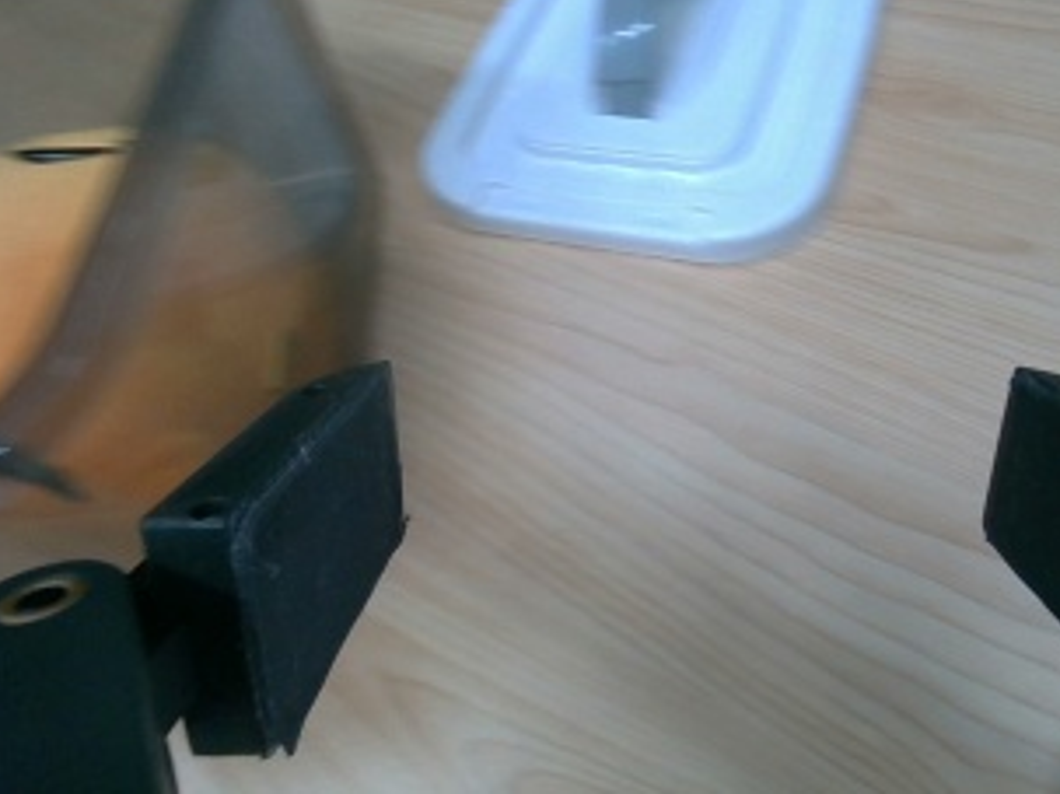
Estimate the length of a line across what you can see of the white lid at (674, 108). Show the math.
Actual span ≈ 17.3 cm
Edge pixels: (446, 108), (855, 108)
Apparent span = 855 - 446 = 409 px
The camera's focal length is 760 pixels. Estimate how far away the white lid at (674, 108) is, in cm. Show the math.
Distance from the camera = focal length · actual span / apparent span = 760 · 17.3 / 409 = 32.1 cm
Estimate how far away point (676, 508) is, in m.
0.230
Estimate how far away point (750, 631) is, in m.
0.207
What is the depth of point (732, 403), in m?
0.245
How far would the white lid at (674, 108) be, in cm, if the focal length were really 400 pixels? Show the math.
Distance from the camera = focal length · actual span / apparent span = 400 · 17.3 / 409 = 16.9 cm
